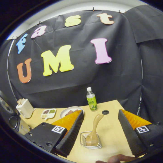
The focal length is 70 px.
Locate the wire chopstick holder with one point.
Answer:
(90, 142)

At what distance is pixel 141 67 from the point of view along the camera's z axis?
60.1 centimetres

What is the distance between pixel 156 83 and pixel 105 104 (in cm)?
56.1

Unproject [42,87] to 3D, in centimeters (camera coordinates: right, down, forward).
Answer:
(-44.8, 6.9, 74.3)

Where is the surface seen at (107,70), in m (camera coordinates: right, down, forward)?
(0.247, -0.122, 0.675)

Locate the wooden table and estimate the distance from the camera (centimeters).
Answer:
(110, 133), 26.4 centimeters

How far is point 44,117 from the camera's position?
1.728ft

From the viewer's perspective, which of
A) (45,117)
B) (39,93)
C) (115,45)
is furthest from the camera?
(39,93)

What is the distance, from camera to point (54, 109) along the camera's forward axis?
62.9 cm

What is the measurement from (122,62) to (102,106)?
0.532m

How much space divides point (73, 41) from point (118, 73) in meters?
0.607

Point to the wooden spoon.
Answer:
[95, 126]

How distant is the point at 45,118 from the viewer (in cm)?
49.4

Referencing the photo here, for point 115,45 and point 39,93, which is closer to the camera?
point 115,45

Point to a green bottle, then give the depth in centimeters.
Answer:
(91, 102), 49.2 centimeters

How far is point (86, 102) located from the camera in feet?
2.468

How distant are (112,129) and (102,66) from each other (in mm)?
612

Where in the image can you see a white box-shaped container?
[25,108]

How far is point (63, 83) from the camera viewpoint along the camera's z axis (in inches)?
28.71

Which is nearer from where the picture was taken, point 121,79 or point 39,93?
point 121,79

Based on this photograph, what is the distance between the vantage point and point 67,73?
2.338 feet

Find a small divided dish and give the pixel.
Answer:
[47,113]

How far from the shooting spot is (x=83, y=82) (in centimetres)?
71.2
